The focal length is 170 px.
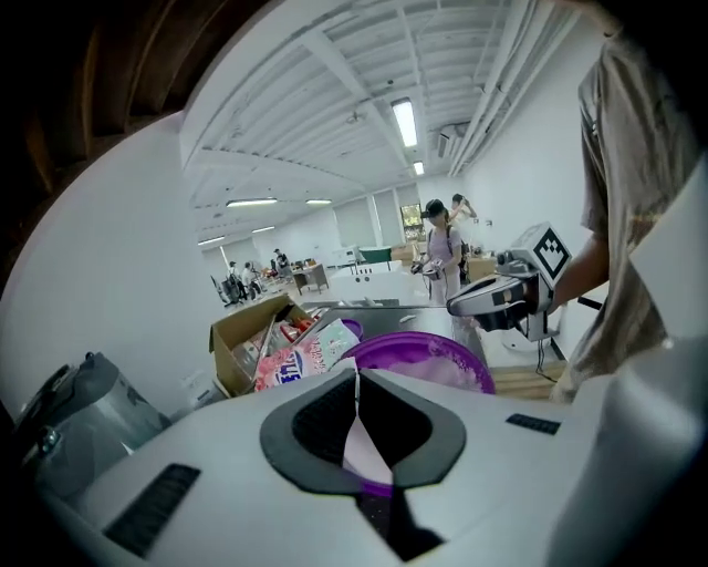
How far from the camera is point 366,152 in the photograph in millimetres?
2745

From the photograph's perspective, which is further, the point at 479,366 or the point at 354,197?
the point at 354,197

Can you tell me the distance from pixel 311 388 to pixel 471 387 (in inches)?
6.22

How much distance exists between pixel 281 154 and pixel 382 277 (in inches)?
105.33

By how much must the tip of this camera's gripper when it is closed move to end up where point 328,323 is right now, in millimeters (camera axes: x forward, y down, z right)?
(495, 87, -104)

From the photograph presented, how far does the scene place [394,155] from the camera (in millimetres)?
3024

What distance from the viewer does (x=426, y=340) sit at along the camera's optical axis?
0.621 ft

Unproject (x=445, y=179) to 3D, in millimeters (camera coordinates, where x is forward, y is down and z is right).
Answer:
(3877, -2981, 2556)

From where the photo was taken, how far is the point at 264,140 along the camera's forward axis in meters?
1.630

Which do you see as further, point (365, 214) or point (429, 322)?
point (365, 214)

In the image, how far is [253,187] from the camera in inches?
113.29

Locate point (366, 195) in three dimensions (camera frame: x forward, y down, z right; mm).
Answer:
(4904, -2879, 403)

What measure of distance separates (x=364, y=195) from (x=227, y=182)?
3864 mm

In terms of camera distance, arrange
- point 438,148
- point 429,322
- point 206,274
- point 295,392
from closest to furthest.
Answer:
1. point 295,392
2. point 429,322
3. point 206,274
4. point 438,148

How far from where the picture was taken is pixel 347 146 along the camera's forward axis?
2434mm

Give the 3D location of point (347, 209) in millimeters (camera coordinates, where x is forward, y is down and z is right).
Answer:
(5168, -2496, -199)

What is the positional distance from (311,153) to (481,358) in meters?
3.375

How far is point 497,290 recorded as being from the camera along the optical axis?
0.590 feet

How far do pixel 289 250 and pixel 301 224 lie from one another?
95.5 centimetres

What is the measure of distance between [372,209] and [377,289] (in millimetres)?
3154

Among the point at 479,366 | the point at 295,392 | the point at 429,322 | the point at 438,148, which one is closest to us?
the point at 295,392

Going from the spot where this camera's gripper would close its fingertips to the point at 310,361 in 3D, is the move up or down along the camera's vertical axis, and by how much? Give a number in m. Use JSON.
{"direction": "down", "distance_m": 0.112}

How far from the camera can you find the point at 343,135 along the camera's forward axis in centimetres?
204.6

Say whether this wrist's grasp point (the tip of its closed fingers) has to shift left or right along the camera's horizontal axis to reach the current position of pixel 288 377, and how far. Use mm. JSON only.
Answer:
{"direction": "left", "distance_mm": 150}

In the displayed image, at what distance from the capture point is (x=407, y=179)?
444.6 cm

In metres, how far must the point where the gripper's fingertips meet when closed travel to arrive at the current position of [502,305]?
0.203

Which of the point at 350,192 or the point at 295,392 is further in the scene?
the point at 350,192
